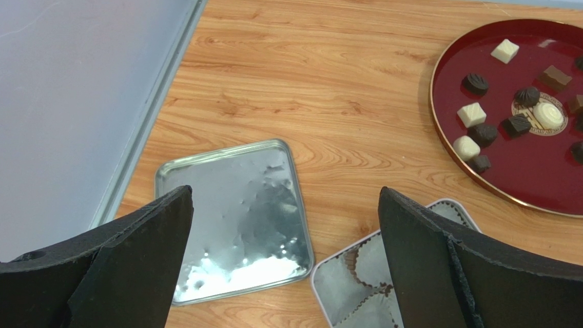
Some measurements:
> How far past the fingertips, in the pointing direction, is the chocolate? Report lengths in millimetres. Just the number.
295
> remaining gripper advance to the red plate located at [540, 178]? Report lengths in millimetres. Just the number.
164
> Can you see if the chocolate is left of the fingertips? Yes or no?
no
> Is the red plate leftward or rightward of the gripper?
right
